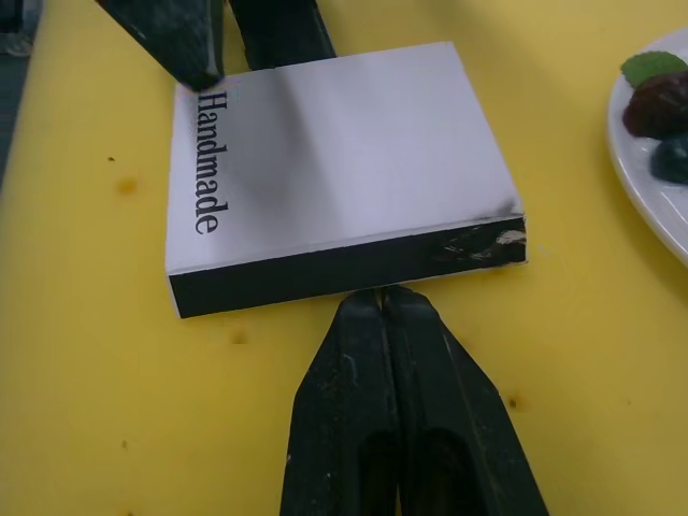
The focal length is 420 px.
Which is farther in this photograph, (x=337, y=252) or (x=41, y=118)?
(x=41, y=118)

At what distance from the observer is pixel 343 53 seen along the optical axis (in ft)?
0.471

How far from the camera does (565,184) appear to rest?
0.373ft

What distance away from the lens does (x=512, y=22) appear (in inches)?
5.91

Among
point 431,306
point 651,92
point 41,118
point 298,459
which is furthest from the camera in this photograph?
point 41,118

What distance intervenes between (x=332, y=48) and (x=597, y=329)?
112 millimetres

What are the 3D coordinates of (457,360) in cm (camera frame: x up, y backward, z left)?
(-1.8, -7.2, -2.0)

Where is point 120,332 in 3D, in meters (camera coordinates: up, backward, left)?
(-0.018, -0.097, 0.052)

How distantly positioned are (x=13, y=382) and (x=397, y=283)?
8.9 centimetres

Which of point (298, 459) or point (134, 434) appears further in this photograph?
point (134, 434)

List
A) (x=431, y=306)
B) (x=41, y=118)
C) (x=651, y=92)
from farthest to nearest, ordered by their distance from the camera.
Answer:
1. (x=41, y=118)
2. (x=651, y=92)
3. (x=431, y=306)

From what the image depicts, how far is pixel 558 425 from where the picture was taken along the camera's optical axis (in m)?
0.085

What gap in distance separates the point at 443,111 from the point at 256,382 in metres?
0.084

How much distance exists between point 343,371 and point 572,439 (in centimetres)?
5.3

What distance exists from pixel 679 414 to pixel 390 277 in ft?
0.218

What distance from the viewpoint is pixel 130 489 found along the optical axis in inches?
3.19

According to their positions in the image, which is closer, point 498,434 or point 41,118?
point 498,434

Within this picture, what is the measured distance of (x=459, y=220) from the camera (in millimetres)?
94

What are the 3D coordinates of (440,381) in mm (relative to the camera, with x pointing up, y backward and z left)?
(-20, -65, -15)

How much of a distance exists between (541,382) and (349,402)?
0.166 ft

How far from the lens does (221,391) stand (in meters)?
0.090

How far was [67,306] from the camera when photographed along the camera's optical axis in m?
0.100

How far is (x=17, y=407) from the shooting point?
0.089 m
